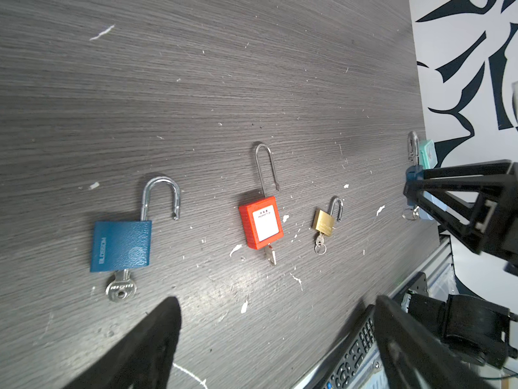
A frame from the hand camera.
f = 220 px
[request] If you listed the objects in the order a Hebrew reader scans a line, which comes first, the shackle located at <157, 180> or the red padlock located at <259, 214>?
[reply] the red padlock
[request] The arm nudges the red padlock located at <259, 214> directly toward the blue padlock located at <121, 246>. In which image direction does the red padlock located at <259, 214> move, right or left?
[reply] left
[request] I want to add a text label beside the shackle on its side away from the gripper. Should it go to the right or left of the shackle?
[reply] left
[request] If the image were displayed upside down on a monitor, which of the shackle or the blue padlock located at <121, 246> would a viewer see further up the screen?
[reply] the blue padlock
